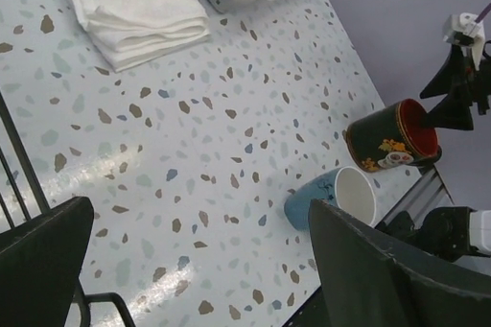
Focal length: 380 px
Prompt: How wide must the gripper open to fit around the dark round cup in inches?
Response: 5.1

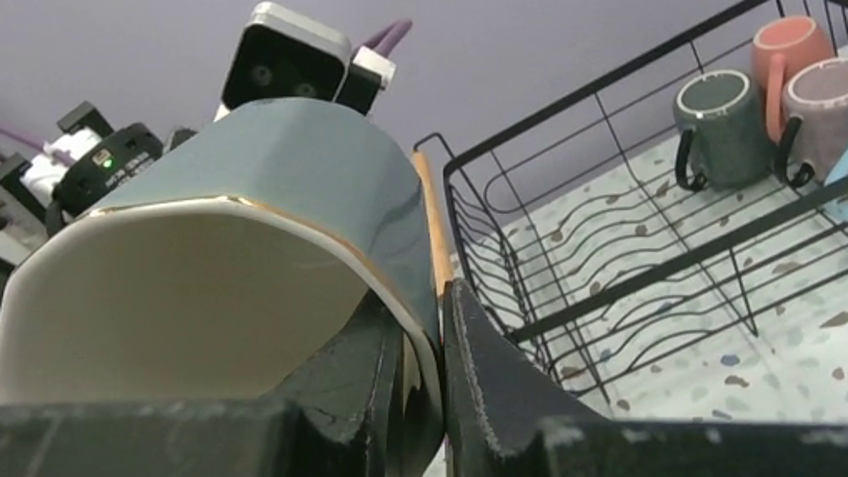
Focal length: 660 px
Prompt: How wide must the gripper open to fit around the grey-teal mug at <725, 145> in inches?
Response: 3.2

